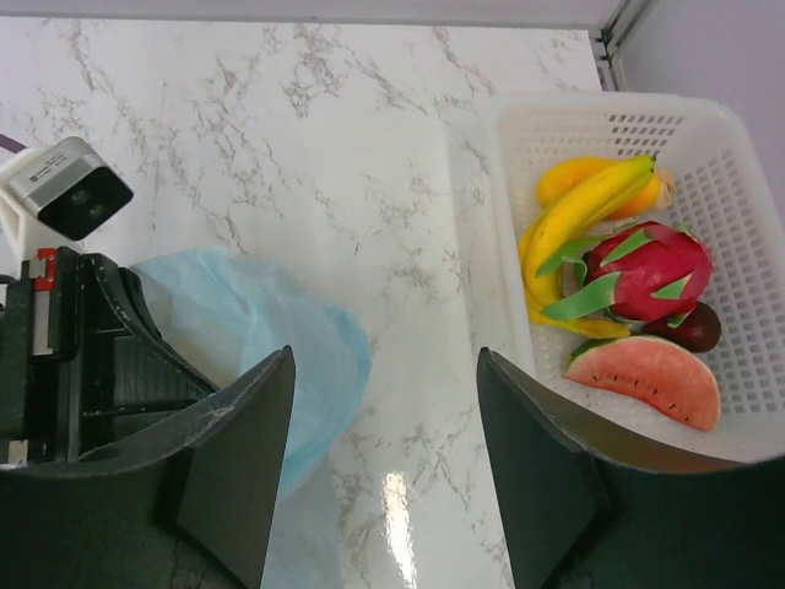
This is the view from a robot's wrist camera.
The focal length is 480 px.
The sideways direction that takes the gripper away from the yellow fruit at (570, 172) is left.
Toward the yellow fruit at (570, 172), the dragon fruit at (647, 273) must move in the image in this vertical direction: up.
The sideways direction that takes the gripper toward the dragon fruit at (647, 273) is right.
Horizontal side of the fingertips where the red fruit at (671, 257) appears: right
